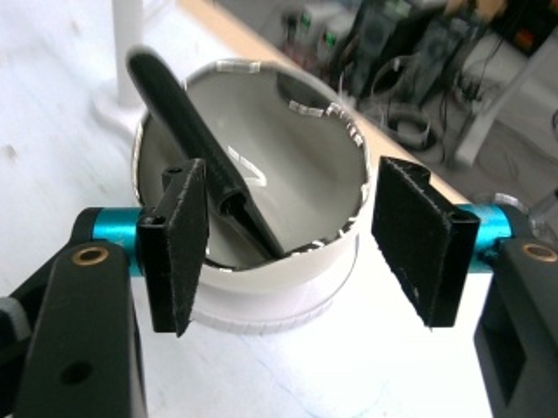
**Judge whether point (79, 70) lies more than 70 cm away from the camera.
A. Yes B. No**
B

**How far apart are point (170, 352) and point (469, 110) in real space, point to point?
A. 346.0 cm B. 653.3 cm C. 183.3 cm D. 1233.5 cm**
C

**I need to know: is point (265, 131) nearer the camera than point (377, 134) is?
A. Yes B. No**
A

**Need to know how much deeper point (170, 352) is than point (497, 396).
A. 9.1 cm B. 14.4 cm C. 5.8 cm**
B

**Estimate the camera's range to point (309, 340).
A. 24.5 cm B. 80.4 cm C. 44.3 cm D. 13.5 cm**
A

